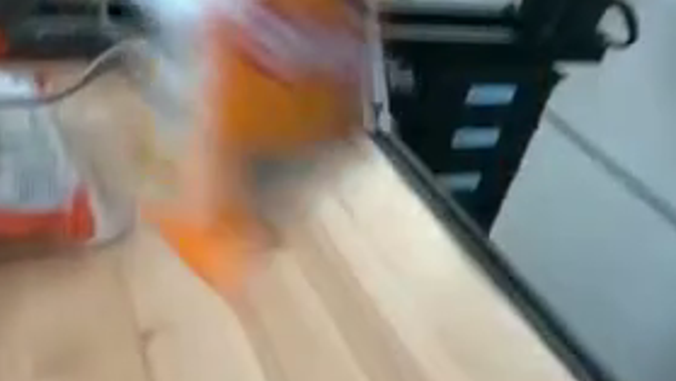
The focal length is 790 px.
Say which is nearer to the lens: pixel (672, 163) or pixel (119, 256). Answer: pixel (119, 256)
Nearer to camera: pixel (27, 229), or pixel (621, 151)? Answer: pixel (27, 229)
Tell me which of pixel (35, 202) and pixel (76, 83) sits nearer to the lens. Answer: pixel (35, 202)
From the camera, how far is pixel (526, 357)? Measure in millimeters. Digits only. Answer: 363
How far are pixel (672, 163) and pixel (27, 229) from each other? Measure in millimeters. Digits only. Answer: 2742
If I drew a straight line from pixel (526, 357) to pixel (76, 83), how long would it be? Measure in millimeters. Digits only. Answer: 310
